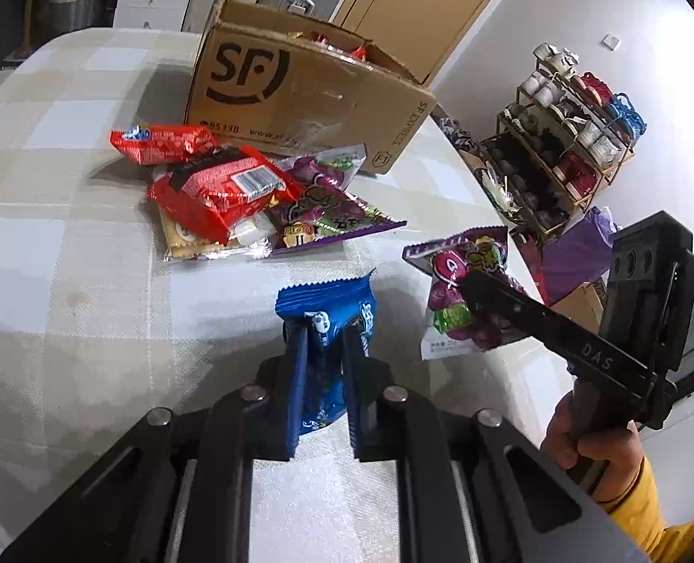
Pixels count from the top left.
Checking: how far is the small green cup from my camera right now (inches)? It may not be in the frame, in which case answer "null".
null
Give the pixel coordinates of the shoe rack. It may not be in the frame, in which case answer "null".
(564,140)
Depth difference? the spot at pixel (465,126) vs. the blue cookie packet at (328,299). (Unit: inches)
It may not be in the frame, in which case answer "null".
by 89.4 inches
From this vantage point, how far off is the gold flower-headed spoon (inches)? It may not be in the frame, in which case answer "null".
null
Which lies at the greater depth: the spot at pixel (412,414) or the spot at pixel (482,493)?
I'd go with the spot at pixel (412,414).
